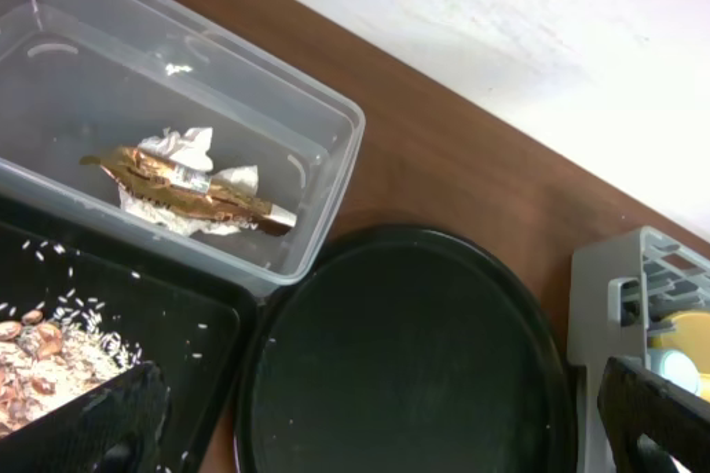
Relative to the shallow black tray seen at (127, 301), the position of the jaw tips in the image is lower.
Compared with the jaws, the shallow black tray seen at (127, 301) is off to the left.
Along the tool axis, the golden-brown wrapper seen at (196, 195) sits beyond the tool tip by 27.8 cm.
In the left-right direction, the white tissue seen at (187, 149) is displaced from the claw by 17.2 cm to the left.
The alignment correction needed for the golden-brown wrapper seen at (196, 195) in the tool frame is 16.2 cm to the left and 7.0 cm down.
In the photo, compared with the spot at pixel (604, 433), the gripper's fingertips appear higher.
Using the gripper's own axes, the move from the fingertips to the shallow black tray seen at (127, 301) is 21.4 cm to the left, 14.3 cm down and 22.9 cm forward.
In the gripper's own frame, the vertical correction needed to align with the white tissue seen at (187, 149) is 3.6 cm down.
